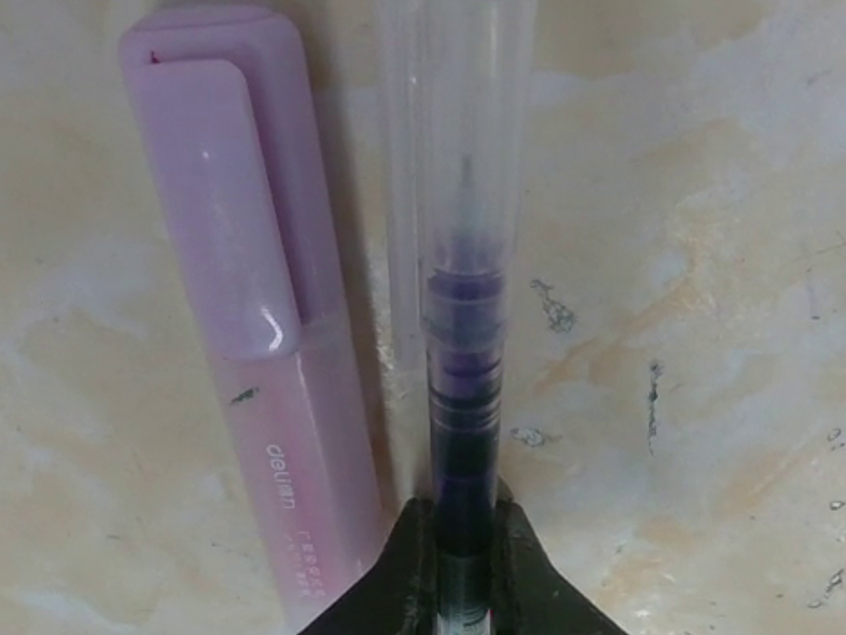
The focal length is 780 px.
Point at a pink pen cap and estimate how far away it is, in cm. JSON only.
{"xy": [216, 69], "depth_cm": 9.5}
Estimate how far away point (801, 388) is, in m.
0.13
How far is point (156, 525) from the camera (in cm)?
16.3
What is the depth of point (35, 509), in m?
0.16
